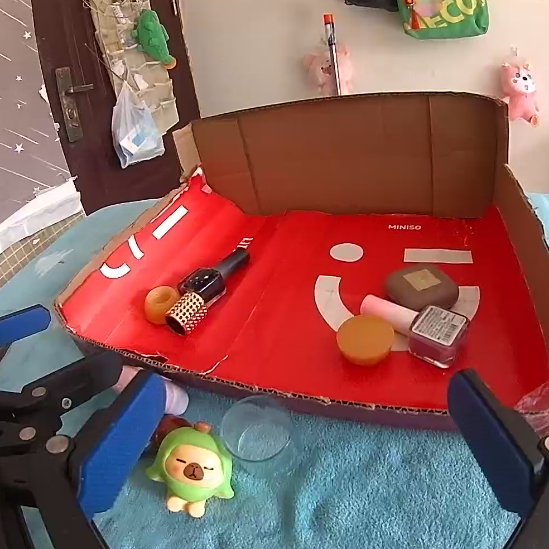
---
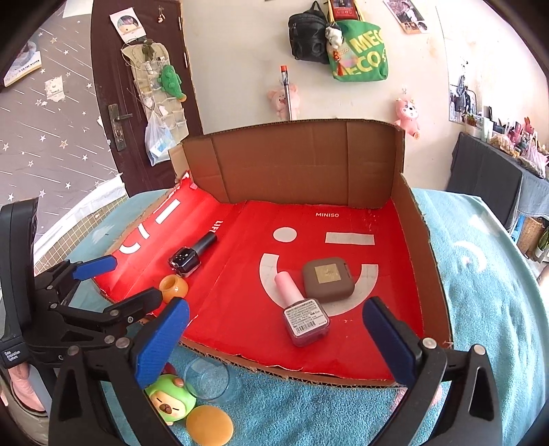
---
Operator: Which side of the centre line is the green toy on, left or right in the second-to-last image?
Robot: left
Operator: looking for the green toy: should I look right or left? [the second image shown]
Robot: left
